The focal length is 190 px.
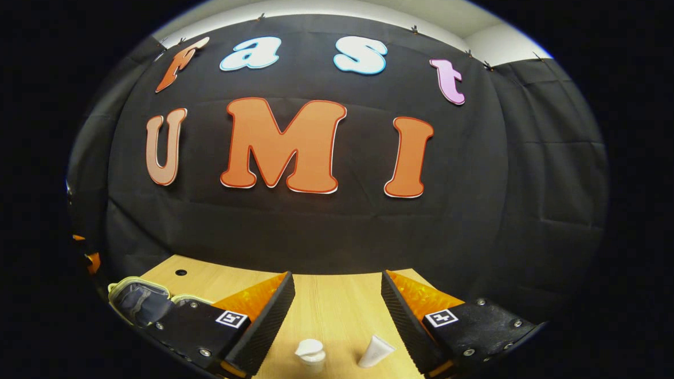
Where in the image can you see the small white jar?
(310, 353)

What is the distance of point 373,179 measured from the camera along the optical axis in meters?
0.55

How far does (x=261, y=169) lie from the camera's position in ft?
1.59

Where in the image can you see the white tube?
(375,351)

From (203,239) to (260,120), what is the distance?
487 mm

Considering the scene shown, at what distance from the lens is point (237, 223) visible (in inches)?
20.04

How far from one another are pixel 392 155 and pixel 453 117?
1.119ft

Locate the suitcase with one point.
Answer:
(138, 300)

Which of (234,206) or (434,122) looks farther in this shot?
(434,122)

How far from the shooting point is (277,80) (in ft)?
1.48

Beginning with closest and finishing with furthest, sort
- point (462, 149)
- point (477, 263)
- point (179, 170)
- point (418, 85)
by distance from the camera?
point (179, 170)
point (418, 85)
point (462, 149)
point (477, 263)

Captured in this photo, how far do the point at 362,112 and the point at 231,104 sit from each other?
0.40 meters

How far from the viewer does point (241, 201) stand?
49.7 centimetres

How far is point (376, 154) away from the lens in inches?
21.11

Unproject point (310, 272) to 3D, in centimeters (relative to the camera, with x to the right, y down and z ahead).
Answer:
(-9.3, 34.0, 59.9)

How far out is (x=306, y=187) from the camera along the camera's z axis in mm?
517

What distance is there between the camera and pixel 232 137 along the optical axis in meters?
0.45

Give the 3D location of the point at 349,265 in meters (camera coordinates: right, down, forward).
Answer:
(0.047, 0.314, 0.616)

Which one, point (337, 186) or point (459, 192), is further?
point (459, 192)

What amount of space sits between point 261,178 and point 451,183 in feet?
2.16
